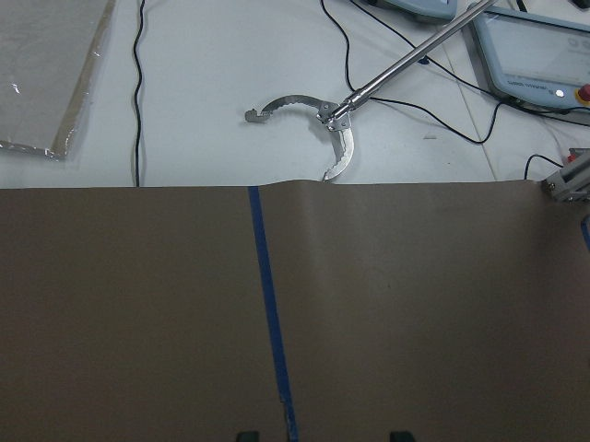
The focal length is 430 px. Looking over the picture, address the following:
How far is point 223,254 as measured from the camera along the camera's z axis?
0.40m

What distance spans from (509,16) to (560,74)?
14.9 centimetres

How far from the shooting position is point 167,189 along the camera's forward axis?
41.0 cm

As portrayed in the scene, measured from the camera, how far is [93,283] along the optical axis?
35.8 centimetres

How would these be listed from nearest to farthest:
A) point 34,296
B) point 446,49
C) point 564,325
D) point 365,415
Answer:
point 34,296 < point 365,415 < point 564,325 < point 446,49

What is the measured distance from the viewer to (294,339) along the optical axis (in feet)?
1.25

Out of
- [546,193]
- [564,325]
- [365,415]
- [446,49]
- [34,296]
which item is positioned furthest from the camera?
[446,49]

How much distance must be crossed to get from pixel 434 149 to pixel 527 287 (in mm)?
273

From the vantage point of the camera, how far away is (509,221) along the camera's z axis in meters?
0.50

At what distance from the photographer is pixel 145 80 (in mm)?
591

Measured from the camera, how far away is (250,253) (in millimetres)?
404

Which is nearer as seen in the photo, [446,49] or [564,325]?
[564,325]

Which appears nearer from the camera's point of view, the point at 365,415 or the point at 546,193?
the point at 365,415

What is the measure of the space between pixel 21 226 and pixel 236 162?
0.27 metres

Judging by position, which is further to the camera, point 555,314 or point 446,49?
point 446,49

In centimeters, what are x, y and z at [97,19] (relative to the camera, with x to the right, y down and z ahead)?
(-28.3, -29.1, 61.0)

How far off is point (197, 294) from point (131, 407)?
10.1 cm

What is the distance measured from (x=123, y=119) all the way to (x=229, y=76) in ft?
0.54

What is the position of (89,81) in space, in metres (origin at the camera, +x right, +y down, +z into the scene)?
(-0.271, -0.188, 0.564)

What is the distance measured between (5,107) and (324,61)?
0.45 metres

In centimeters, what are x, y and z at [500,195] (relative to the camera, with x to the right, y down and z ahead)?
(24.6, -3.3, 51.4)

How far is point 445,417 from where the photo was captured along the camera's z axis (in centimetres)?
38.4

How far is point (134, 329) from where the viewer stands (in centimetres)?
35.1
